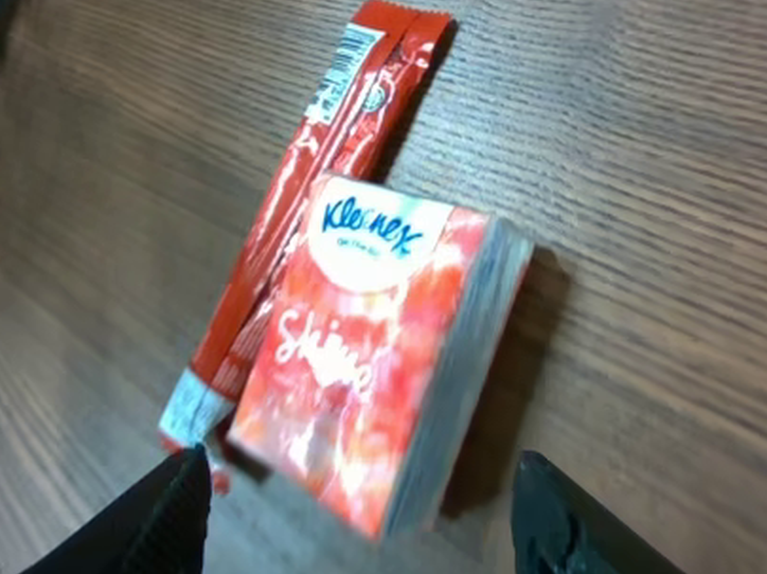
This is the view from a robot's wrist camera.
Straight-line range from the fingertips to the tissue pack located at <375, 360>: 4.1 cm.
